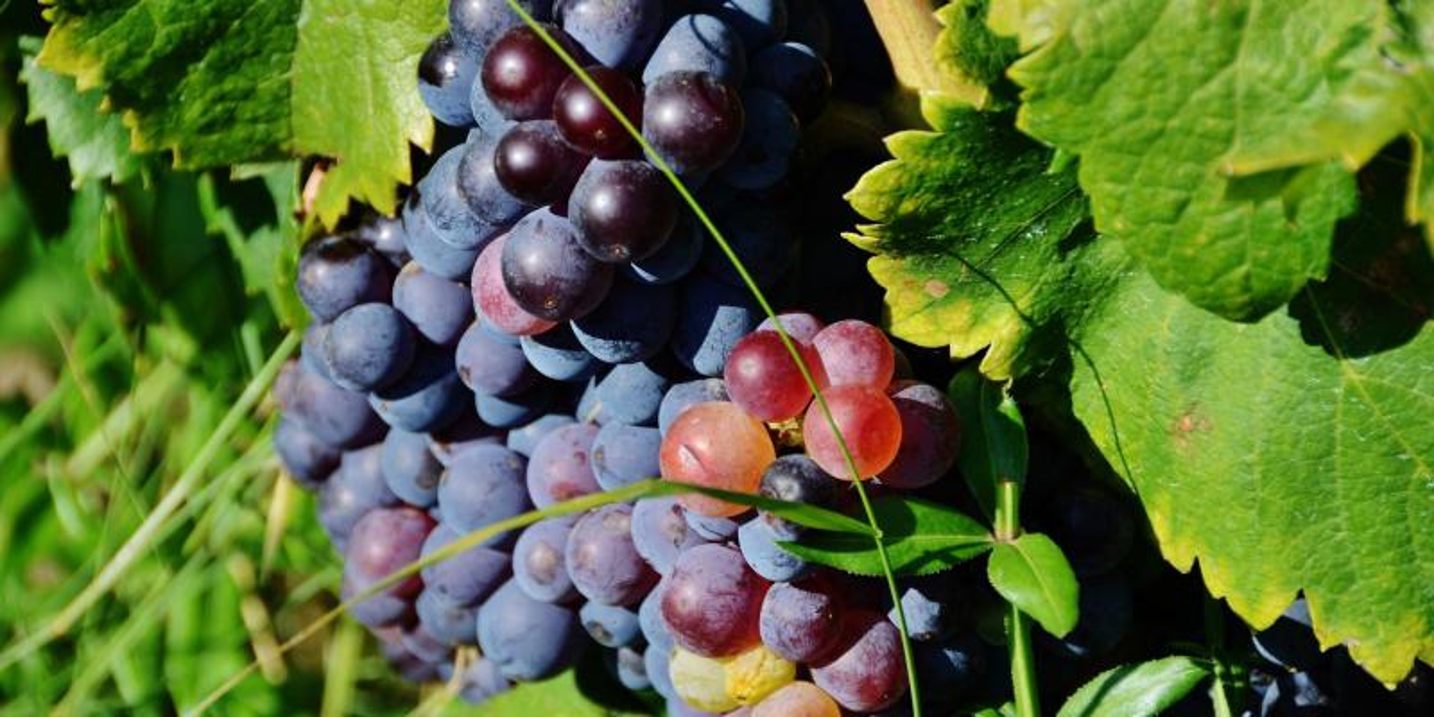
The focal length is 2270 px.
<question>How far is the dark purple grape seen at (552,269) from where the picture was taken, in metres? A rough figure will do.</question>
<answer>About 0.31 metres.</answer>
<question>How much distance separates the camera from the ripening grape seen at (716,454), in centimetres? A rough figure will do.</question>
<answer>31 centimetres.</answer>
